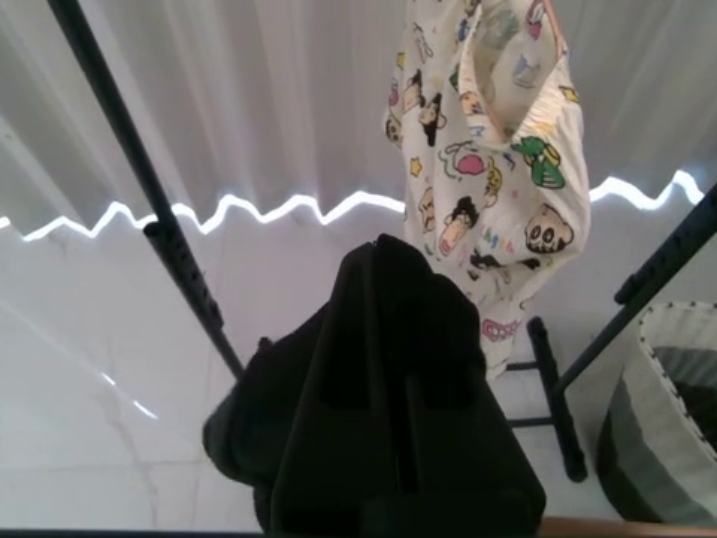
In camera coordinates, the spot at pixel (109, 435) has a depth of 1154 mm.
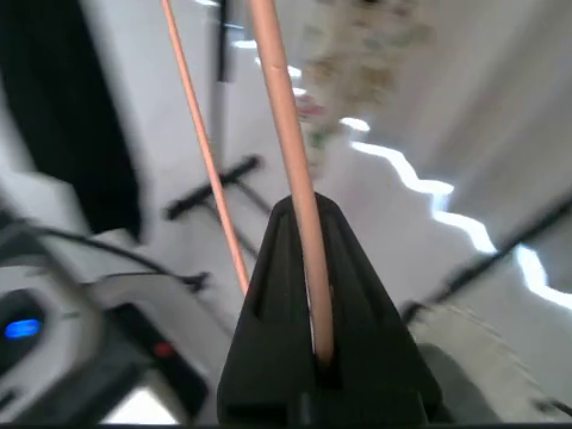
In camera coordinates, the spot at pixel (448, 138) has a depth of 1324 mm.
